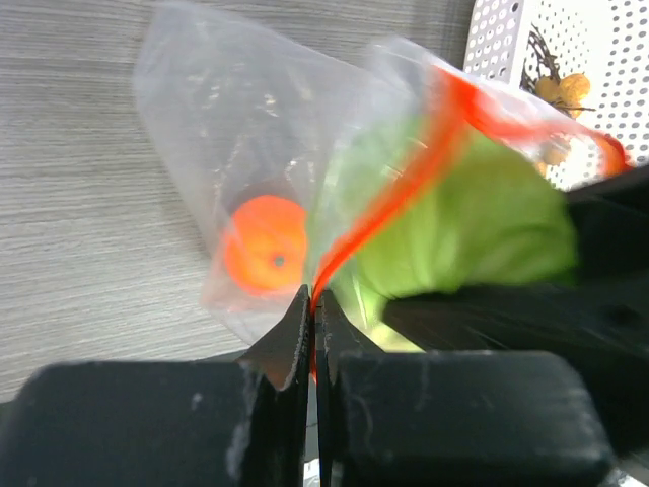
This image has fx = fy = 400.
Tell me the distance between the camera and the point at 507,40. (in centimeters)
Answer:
From the lens, the point at 507,40 is about 30.8 cm away.
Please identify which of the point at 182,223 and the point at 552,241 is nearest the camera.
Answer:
When the point at 182,223 and the point at 552,241 are compared by distance to the camera, the closer is the point at 552,241.
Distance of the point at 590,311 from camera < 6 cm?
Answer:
No
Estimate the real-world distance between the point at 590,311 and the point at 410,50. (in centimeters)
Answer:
Measured point to point, the point at 590,311 and the point at 410,50 are 31.7 cm apart.
